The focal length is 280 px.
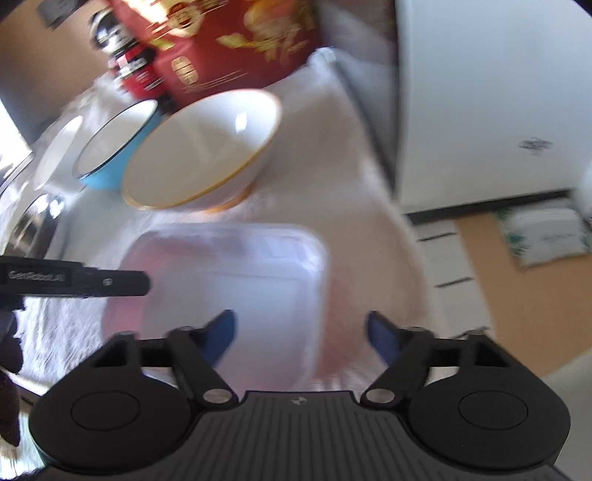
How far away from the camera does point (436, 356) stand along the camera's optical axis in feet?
0.26

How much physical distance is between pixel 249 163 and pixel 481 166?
151 mm

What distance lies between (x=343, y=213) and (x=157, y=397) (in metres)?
0.18

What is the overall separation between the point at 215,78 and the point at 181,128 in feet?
0.47

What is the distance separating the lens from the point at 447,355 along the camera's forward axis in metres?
0.08

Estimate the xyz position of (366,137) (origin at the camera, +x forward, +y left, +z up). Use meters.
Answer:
(0.201, -0.053, 0.089)

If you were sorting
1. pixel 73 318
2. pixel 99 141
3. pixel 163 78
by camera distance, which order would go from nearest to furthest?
pixel 73 318 → pixel 99 141 → pixel 163 78

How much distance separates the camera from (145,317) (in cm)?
18.6

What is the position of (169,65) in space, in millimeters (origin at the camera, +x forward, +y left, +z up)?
(304, 190, 270)

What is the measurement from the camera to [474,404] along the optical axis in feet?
0.15

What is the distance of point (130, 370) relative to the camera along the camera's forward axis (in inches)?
2.29

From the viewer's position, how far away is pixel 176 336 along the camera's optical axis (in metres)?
0.08

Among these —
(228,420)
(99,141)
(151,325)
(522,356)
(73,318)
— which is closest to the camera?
(228,420)

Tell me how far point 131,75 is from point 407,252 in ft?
1.46

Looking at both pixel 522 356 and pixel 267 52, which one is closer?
pixel 522 356

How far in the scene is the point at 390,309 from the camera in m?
0.16

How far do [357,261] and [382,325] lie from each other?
7.7cm

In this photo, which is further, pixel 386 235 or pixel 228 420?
pixel 386 235

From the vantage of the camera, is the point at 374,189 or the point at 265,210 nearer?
the point at 374,189

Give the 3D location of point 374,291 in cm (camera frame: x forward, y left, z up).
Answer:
(16.8, -4.7, -2.6)

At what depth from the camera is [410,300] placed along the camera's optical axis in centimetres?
15.8

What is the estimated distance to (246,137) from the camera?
23.5 centimetres

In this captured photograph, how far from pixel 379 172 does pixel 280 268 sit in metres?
0.10
